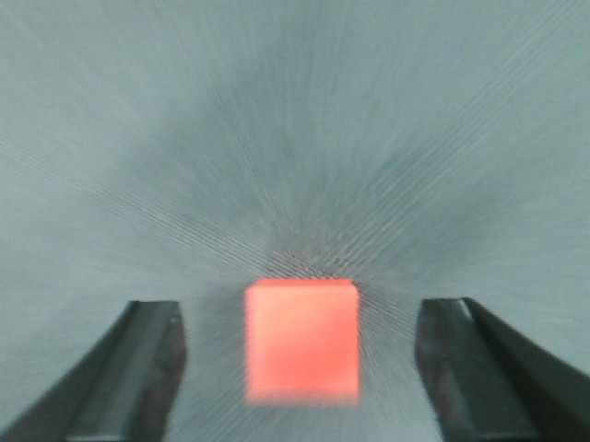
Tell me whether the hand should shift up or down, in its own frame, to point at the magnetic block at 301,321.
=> down
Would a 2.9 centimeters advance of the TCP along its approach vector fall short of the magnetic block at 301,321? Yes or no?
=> yes
